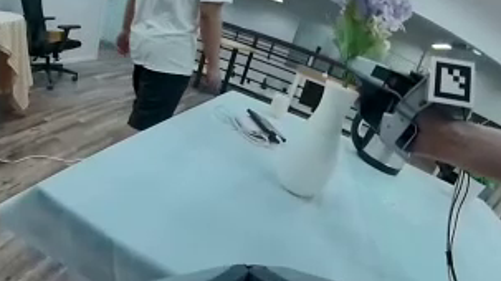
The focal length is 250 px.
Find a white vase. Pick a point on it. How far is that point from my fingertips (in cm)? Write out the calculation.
Where the fingertips would meet: pixel (260, 260), depth ~ 11.0 cm
White vase: pixel (311, 149), depth ~ 40.4 cm
Forward = object depth - fingertip depth = 40.4 - 11.0 = 29.4 cm
Right of the fingertips ~ 10.5 cm
Down from the fingertips ~ -4.7 cm
Distance = sqrt(forward**2 + right**2 + down**2) = sqrt(29.4**2 + 10.5**2 + (-4.7)**2) = 31.6 cm
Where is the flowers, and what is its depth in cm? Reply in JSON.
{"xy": [367, 10], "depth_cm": 33.5}
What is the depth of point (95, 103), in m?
2.18
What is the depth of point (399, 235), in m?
0.43
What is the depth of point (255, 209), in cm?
36.9
